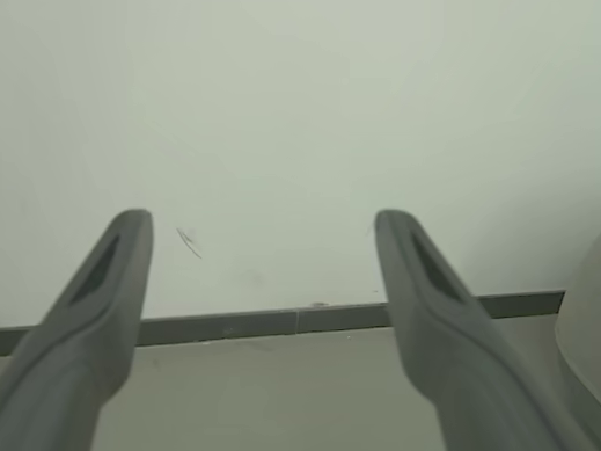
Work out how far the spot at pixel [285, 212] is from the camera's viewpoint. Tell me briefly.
Approximately 0.81 m.
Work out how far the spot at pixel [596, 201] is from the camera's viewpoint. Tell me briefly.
Approximately 0.89 m.
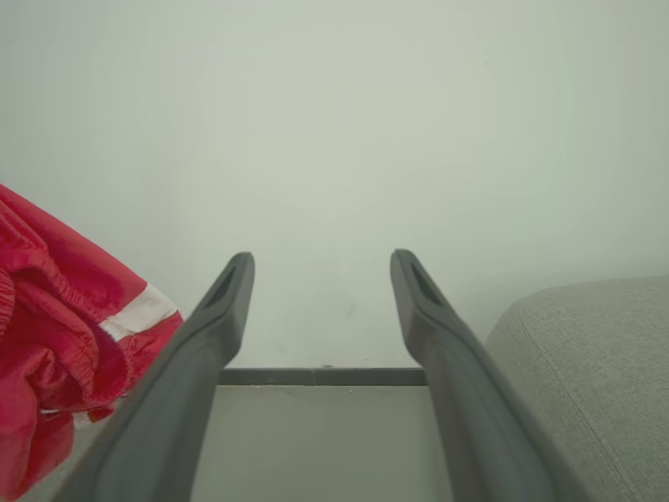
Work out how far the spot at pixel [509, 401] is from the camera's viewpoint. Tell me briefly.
Approximately 0.07 m.
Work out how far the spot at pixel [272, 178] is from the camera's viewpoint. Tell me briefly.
Approximately 0.62 m.
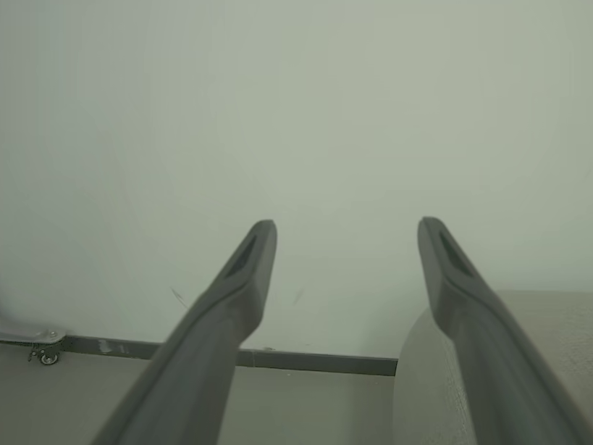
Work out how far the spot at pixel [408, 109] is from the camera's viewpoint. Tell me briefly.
Approximately 0.59 m.
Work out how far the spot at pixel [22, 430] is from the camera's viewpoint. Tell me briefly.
Approximately 0.73 m.
